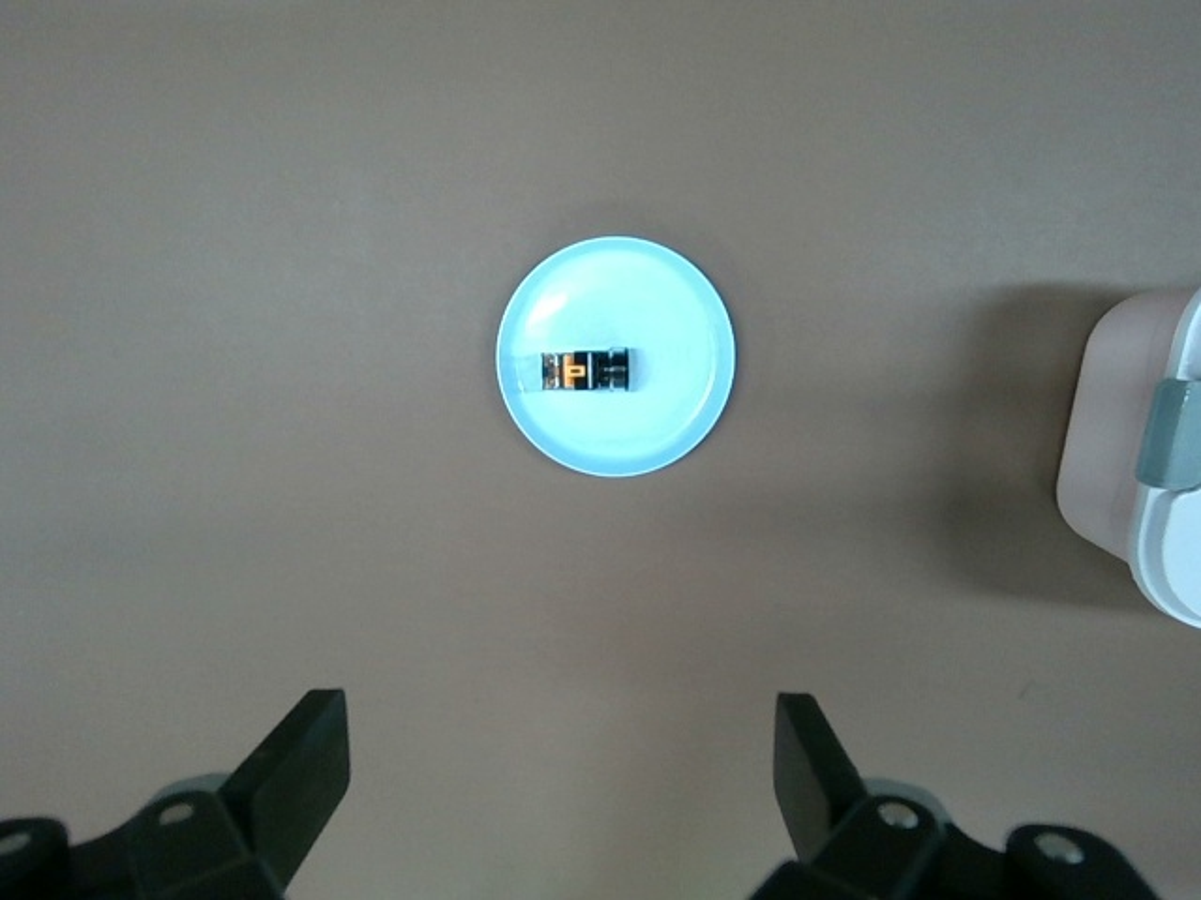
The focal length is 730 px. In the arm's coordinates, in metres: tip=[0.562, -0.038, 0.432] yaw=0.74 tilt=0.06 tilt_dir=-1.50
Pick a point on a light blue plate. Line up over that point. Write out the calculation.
Light blue plate: at (607, 291)
Going straight down, the gripper lands at: (613, 463)
Gap right in the picture ≈ -0.003 m
Gap up in the picture ≈ 0.136 m
Picture right, in the arm's axes = (cos(yaw), sin(yaw)) = (cos(0.74), sin(0.74)) = (0.738, 0.674)
Picture up, in the arm's axes = (-sin(yaw), cos(yaw)) = (-0.674, 0.738)
Move = gap right · picture right + gap up · picture up = -0.003 · (0.738, 0.674) + 0.136 · (-0.674, 0.738) = (-0.094, 0.098) m
New position = tip + move = (0.562, -0.038) + (-0.094, 0.098) = (0.468, 0.060) m
Length of the move = √((-0.094)² + 0.098²) = 0.136 m
Lined up before moving (within 0.02 m)? 0.136 ≥ 0.02, so no
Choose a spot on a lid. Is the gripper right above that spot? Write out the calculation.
Lid: at (1166, 533)
Going straight down, the gripper lands at: (613, 463)
Gap right in the picture ≈ 0.337 m
Gap up in the picture ≈ -0.028 m
Picture right, in the arm's axes = (cos(yaw), sin(yaw)) = (cos(0.74), sin(0.74)) = (0.738, 0.674)
Picture up, in the arm's axes = (-sin(yaw), cos(yaw)) = (-0.674, 0.738)
Move = gap right · picture right + gap up · picture up = 0.337 · (0.738, 0.674) + (-0.028) · (-0.674, 0.738) = (0.268, 0.206) m
New position = tip + move = (0.562, -0.038) + (0.268, 0.206) = (0.830, 0.168) m
Length of the move = √(0.268² + 0.206²) = 0.338 m
Lined up (within 0.02 m)? 0.338 ≥ 0.02, so no
